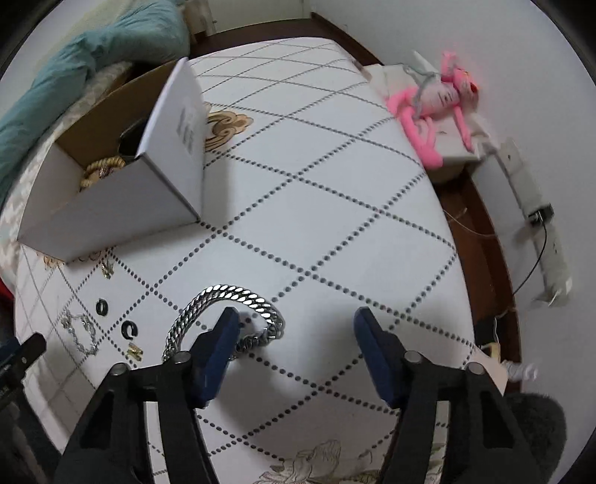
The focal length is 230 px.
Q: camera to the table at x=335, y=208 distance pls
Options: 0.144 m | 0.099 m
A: 0.144 m
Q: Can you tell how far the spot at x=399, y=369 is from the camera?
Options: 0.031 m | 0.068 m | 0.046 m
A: 0.068 m
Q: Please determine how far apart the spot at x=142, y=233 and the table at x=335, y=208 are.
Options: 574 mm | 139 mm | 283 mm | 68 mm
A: 139 mm
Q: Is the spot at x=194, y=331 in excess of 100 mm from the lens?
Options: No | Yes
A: Yes
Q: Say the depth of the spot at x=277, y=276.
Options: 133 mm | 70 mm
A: 133 mm
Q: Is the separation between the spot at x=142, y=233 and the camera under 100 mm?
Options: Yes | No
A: No
